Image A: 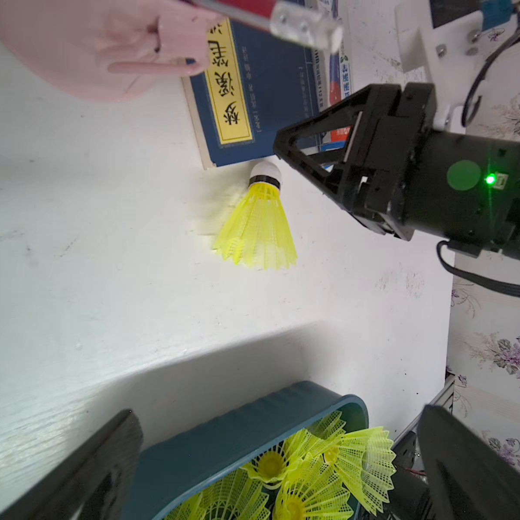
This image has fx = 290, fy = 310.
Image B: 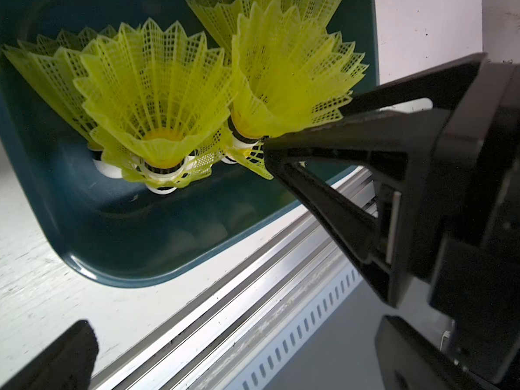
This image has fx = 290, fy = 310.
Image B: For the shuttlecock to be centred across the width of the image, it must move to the right.
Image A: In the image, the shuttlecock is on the right.
